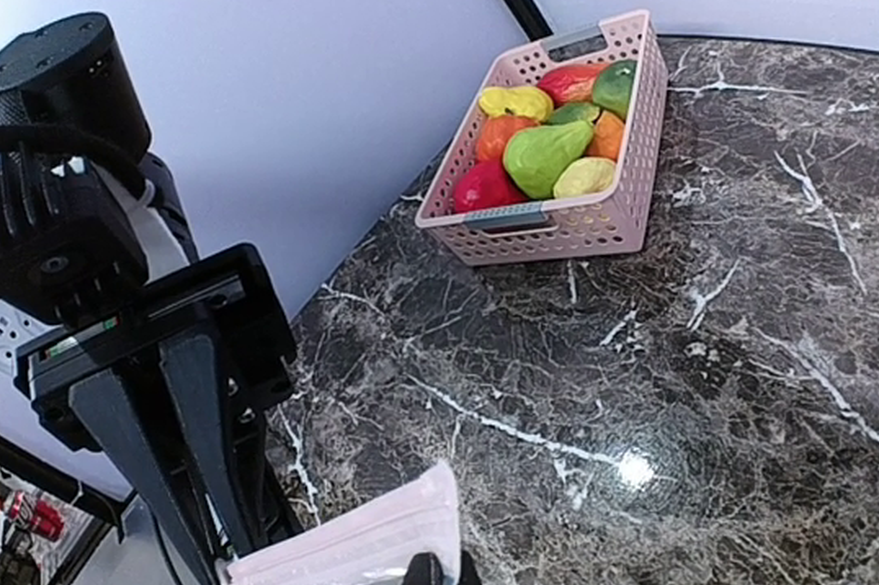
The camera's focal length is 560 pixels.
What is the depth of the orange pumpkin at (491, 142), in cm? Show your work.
Real size ≈ 6.2 cm
Edge pixels: (476, 156), (519, 117)
Apparent size = √((519 − 476)² + (156 − 117)²) = 58 px
Depth = focal length × real size ÷ apparent size = 560 × 6.2 ÷ 58 = 59.9 cm
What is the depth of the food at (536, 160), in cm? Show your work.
Real size ≈ 7.1 cm
Edge pixels: (518, 186), (562, 125)
Apparent size = √((562 − 518)² + (186 − 125)²) = 75 px
Depth = focal length × real size ÷ apparent size = 560 × 7.1 ÷ 75 = 53.0 cm
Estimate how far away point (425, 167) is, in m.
0.827
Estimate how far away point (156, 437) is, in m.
0.154
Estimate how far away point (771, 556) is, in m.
0.261
